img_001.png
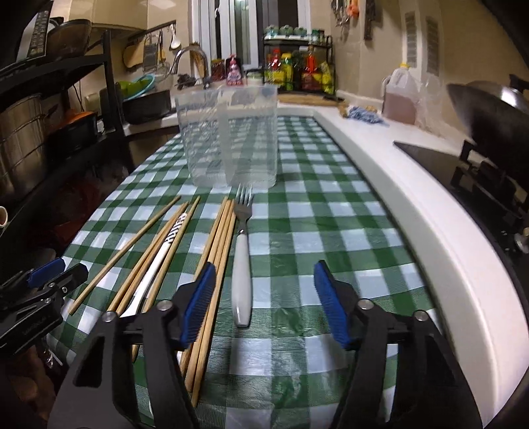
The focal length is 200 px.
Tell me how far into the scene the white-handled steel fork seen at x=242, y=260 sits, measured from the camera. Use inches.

7.7

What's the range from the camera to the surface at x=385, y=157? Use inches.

11.0

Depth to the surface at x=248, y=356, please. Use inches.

5.0

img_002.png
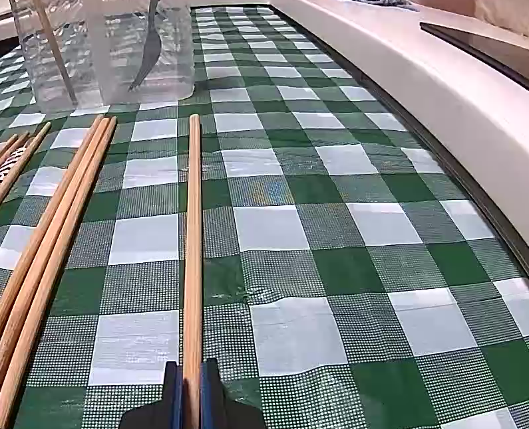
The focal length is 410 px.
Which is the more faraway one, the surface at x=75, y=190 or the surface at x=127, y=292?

surface at x=75, y=190

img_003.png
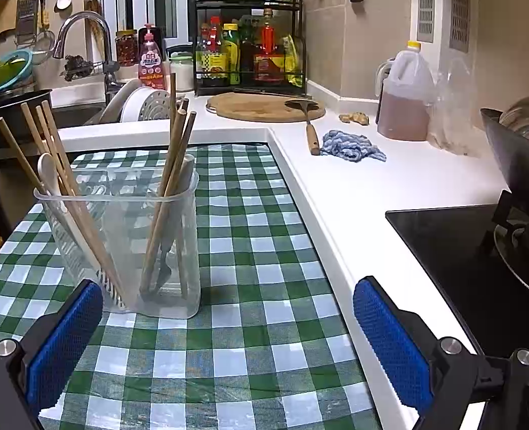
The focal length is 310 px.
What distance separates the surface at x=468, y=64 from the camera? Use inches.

25.5

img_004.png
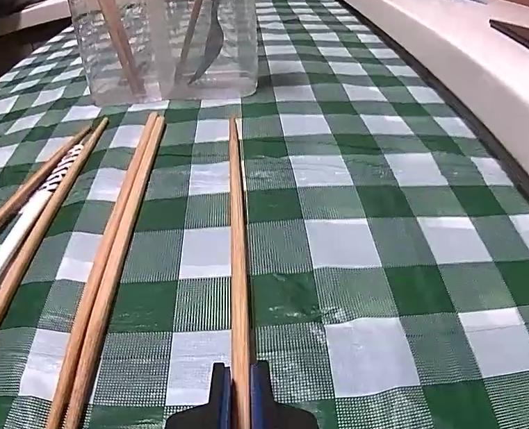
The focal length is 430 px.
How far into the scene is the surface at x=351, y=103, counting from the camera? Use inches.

12.4

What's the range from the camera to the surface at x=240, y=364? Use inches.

5.0

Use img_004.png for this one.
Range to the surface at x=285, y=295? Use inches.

6.6

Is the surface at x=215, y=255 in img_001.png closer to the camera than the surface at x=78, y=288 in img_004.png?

No.

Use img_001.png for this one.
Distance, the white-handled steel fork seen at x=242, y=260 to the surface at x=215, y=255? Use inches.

1.2

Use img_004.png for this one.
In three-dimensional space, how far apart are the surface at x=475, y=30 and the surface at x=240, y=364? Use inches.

14.8

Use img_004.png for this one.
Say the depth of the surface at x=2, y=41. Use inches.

28.0

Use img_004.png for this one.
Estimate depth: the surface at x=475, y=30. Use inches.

13.6

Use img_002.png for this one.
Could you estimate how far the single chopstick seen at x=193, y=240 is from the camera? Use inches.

6.8

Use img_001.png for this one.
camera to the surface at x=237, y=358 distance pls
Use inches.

4.9

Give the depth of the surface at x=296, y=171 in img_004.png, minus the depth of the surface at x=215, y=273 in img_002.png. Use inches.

3.0

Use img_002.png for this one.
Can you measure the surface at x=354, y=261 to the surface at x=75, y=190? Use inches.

5.8

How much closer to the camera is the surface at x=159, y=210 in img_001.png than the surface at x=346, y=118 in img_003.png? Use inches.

20.6

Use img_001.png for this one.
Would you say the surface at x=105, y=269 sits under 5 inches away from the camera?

No.

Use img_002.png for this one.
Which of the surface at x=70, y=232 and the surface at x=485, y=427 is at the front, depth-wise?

surface at x=485, y=427

